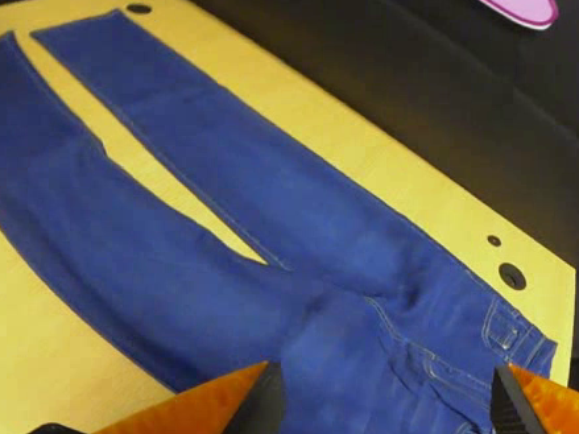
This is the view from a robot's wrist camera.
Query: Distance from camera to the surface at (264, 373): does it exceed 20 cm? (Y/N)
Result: N.
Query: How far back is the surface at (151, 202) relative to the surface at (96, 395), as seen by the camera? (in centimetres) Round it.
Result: Roughly 14 cm.
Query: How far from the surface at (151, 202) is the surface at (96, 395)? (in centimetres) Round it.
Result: Roughly 22 cm.
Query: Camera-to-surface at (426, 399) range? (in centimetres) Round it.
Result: Roughly 36 cm.
